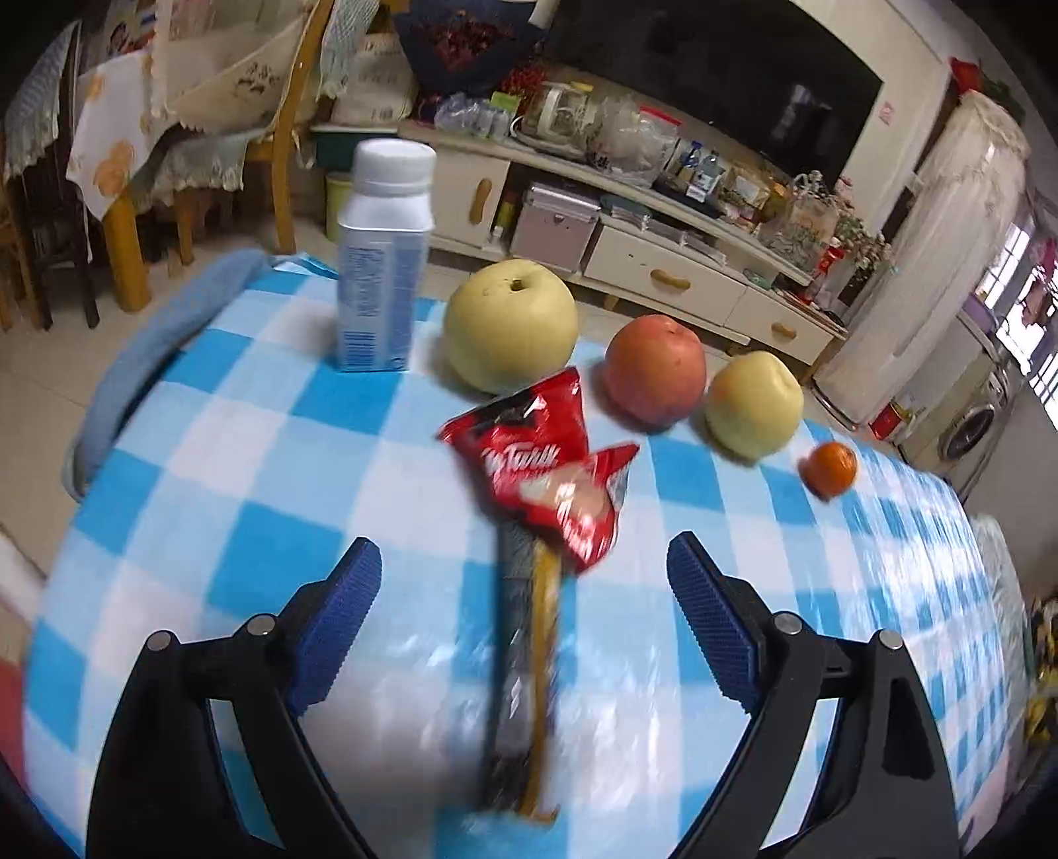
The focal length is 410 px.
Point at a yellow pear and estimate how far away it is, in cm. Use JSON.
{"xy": [508, 324], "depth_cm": 21.0}
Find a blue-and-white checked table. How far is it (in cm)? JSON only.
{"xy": [231, 502], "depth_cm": 15.6}
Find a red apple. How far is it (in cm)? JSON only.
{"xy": [654, 376], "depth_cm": 24.0}
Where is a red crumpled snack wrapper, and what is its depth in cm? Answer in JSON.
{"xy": [549, 462], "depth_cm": 19.1}
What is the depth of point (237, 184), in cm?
76.5
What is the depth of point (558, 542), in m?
0.174
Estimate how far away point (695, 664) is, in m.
0.169
